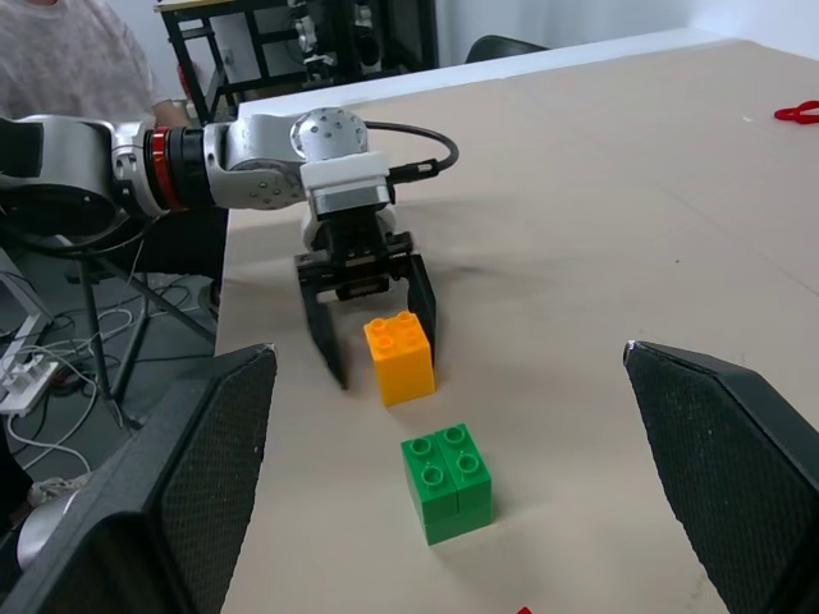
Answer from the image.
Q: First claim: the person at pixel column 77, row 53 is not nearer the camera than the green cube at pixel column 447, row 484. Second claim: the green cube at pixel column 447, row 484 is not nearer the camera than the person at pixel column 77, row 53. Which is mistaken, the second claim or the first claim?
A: the second claim
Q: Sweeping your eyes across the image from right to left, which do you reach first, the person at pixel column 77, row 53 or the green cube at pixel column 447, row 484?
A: the green cube
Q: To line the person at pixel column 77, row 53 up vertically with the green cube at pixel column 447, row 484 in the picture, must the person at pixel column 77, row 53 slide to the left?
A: no
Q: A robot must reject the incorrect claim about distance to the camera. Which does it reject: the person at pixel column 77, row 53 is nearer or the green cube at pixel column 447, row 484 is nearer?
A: the person is nearer
